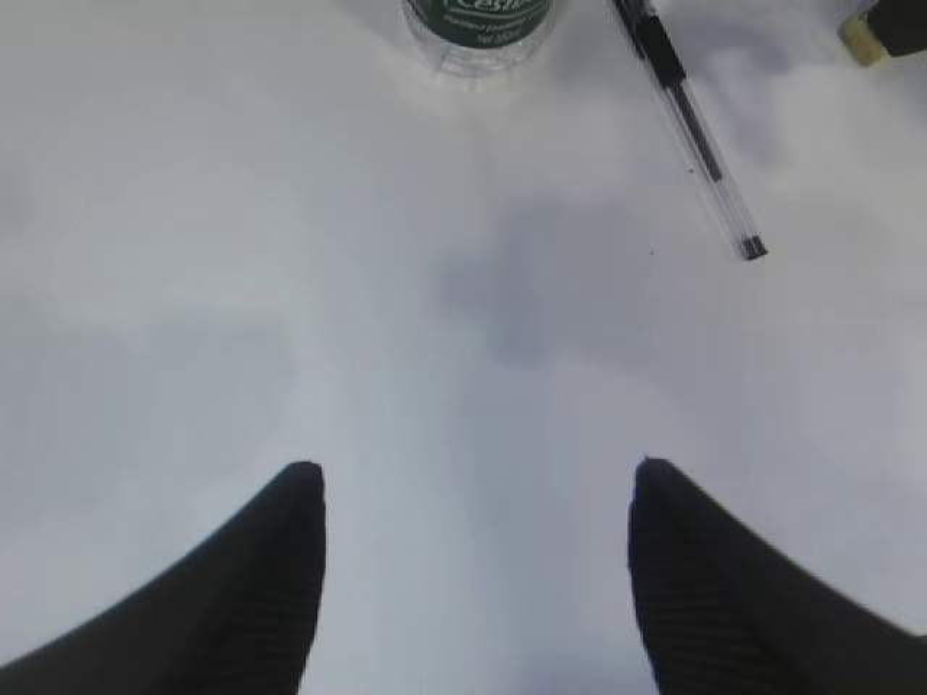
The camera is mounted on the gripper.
In the photo, the pen at x=645, y=29 is found to the right of the gripper.
In the tool frame, the bottle is offset from the fingertips by 0.1 inches left, 3.0 inches up and 7.2 inches forward.
Measured in the wrist cam image, the pen at x=645, y=29's vertical distance from the end effector's aim line is 3.1 inches up.
The pen at x=645, y=29 lies at roughly 12.0 inches from the camera.
